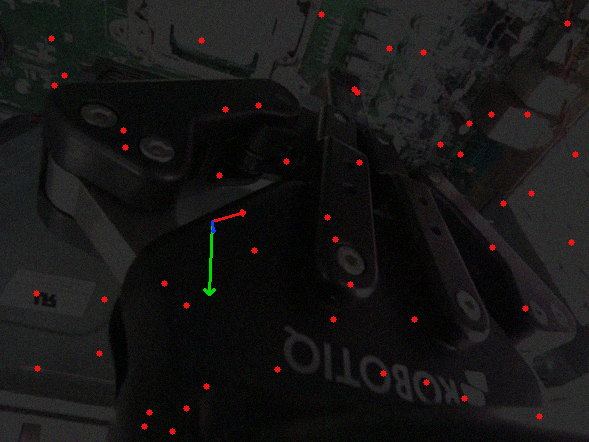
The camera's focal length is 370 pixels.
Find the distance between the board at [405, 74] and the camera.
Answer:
185 mm
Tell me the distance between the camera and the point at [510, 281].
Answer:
88 mm
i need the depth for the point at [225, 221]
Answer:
68 mm
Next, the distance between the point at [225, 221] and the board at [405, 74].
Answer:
154 mm
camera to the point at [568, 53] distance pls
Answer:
160 mm
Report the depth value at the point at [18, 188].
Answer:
175 mm
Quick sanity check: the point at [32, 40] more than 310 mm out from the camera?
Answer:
no
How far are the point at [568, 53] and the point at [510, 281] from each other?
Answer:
134 mm
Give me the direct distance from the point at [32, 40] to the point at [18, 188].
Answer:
76 mm
